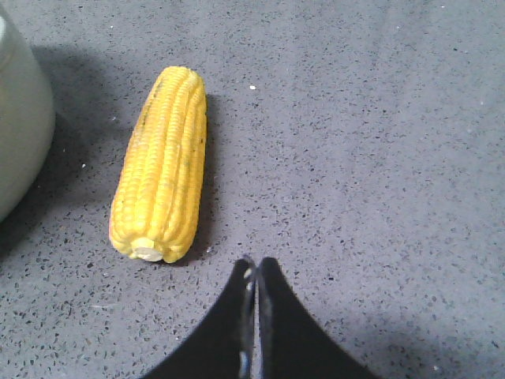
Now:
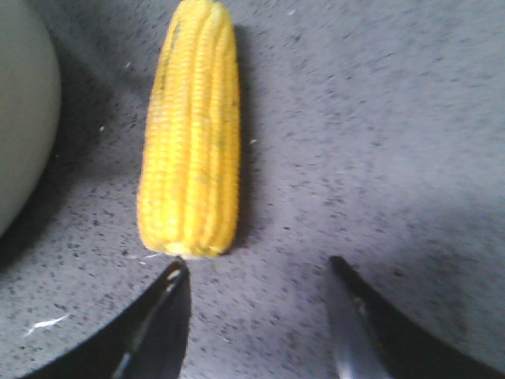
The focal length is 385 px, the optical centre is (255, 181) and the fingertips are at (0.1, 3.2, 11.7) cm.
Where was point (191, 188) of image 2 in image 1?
[160, 191]
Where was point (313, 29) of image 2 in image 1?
[269, 99]
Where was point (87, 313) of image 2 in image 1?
[45, 318]
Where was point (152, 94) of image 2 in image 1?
[134, 128]
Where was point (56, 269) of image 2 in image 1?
[21, 280]
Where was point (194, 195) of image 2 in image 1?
[162, 197]
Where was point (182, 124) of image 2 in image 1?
[158, 146]
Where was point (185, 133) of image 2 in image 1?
[159, 152]
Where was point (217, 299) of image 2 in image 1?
[172, 303]
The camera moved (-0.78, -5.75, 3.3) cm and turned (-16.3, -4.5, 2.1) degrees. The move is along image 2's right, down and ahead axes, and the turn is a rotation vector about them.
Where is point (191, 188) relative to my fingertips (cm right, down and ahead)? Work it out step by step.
In image 1: (160, 191)
Lens distortion: small
With the camera's turn undone = (160, 191) rotated by (16.3, 4.5, -2.1) degrees = (188, 83)
Parallax in y = 83 − 188 = -105 px
Pixels from centre = 83 − 181 = -98 px
Depth = (focal length × move down − pixels from centre × move ahead) ÷ parallax = (385 × (-5.75) − (-98) × 3.3) ÷ (-105) = (-2213.75 − (-323.4)) ÷ (-105) = -1890.35 ÷ (-105) = 18.0 cm
Right of the camera = (x − centre x) × depth ÷ focal length = (191 − 255) × 18.0 ÷ 385 = -3.0 cm
Down from the camera = (y − centre y) × depth ÷ focal length = (188 − 181) × 18.0 ÷ 385 = 0.3 cm
From the fingertips = (right, down, depth) − fingertips = (-3.0, 0.3, 18.0) − (0.1, 3.2, 11.7) = (-3.1, -2.9, 6.3) cm
Between the fingers? no
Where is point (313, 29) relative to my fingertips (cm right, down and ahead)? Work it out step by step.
In image 1: (269, 99)
Lens distortion: small
With the camera's turn undone = (269, 99) rotated by (16.3, 4.5, -2.1) degrees = (297, -29)
Parallax in y = -29 − 29 = -58 px
Pixels from centre = -29 − 181 = -210 px
Depth = (focal length × move down − pixels from centre × move ahead) ÷ parallax = (385 × (-5.75) − (-210) × 3.3) ÷ (-58) = (-2213.75 − (-693)) ÷ (-58) = -1520.75 ÷ (-58) = 26.2 cm
Right of the camera ≈ 3.9 cm
Down from the camera ≈ -10.2 cm
From the fingertips = (right, down, depth) − fingertips = (3.9, -10.2, 26.2) − (0.1, 3.2, 11.7) = (3.8, -13.4, 14.5) cm
Between the fingers? no
